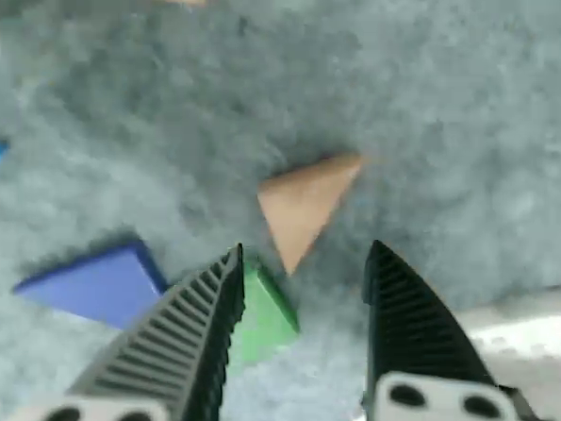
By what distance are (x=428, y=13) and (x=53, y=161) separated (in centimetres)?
11.6

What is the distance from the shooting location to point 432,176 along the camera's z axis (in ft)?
0.457

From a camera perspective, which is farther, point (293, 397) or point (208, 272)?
point (293, 397)

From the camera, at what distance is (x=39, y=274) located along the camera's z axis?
0.149 m

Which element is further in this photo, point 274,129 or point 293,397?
point 293,397

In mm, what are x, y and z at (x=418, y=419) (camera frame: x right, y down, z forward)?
(22, 34, 69)

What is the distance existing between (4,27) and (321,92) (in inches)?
3.36

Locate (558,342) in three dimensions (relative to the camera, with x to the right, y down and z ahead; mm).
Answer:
(104, 49, 158)

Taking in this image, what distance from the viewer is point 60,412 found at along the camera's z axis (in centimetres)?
7.1

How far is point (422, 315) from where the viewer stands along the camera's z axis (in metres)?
0.098

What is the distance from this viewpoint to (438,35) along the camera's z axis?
0.386 ft

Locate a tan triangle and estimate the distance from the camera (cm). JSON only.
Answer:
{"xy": [302, 200], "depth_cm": 13.0}

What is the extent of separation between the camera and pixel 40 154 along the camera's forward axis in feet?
0.422

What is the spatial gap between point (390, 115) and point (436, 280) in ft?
0.227

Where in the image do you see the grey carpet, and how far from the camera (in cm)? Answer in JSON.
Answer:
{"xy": [457, 107], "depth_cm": 12.8}

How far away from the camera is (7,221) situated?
0.139 m

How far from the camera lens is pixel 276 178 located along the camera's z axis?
0.134 m

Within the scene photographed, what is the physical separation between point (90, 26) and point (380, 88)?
0.264 feet
